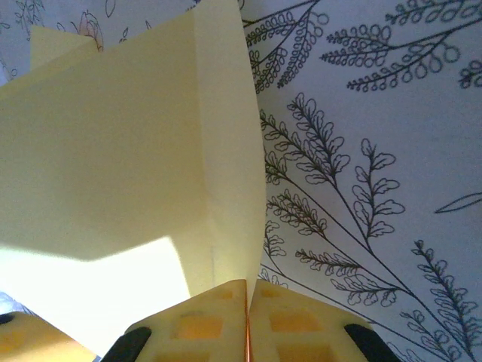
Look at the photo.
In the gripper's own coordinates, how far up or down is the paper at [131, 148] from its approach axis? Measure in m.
0.041 meters up
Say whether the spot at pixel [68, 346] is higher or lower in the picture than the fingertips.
lower
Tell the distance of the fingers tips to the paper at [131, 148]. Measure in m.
0.059 meters
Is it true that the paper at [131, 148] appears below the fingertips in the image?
no
